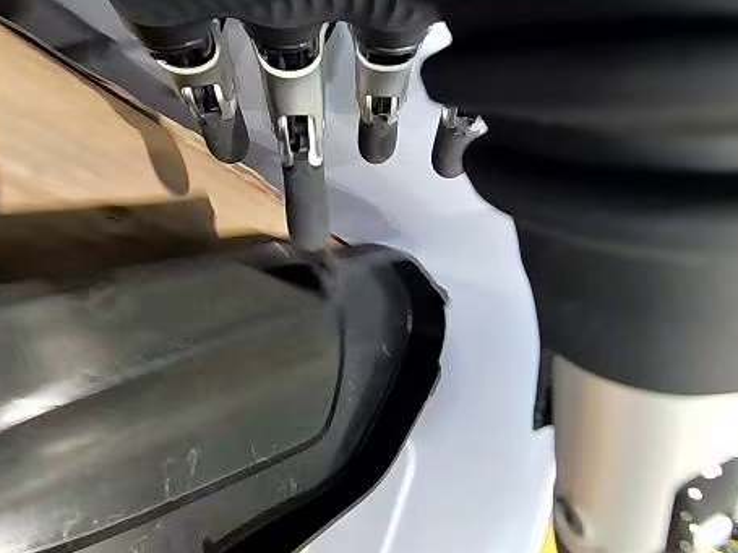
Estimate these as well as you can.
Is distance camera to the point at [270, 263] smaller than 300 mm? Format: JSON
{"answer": true}
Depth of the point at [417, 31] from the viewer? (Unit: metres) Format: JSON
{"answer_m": 0.122}
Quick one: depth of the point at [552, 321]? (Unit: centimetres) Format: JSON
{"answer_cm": 7.9}
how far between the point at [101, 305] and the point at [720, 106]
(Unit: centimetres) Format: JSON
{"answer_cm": 15.0}
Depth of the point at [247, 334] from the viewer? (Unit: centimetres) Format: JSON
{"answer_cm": 19.6}
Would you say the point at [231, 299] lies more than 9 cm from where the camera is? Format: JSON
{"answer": true}
